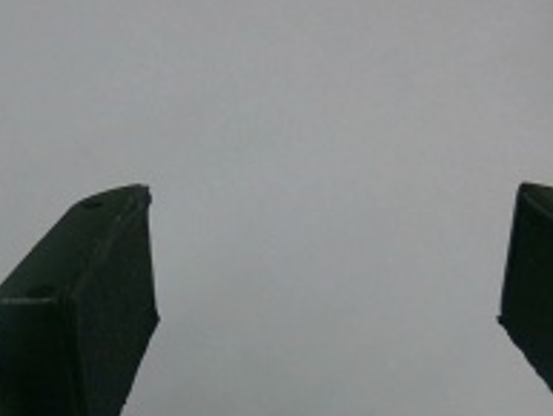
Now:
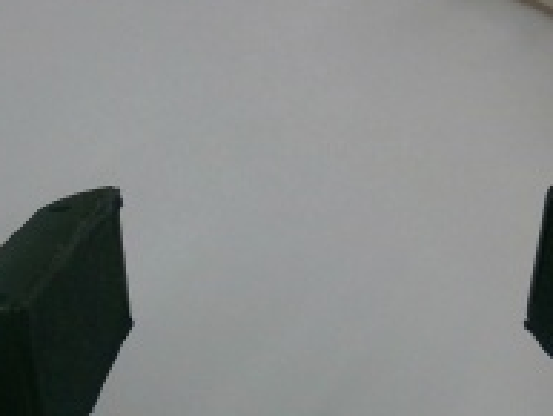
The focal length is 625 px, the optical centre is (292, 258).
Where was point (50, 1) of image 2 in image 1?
out of view
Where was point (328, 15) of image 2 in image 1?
[510, 37]
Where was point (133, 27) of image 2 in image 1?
[305, 23]
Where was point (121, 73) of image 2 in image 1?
[290, 73]
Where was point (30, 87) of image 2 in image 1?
[196, 76]
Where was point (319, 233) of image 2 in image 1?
[482, 292]
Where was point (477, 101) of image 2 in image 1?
out of view
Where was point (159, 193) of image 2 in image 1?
[317, 217]
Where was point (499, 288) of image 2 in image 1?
out of view
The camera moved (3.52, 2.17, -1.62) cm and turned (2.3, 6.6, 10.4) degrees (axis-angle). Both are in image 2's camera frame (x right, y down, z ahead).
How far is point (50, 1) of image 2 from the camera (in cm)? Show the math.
Same point in image 1: out of view, so can't triangulate
Estimated depth ≈ 33.6 cm
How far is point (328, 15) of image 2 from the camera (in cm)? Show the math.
Same point in image 1: (510, 37)
Lens distortion: small
With the camera's turn undone = (510, 37) rotated by (-2.3, -6.6, -10.4) degrees = (391, 43)
Parallax in x = 391 - 328 = 63 px
Pixels from centre = 391 - 292 = 99 px
Depth = (focal length × move right - pixels from centre × move ahead) / parallax = (625 × 3.52 - 99 × (-1.62)) / 63 = (2200 - (-160.38)) / 63 = 2360.38 / 63 = 37.5 cm
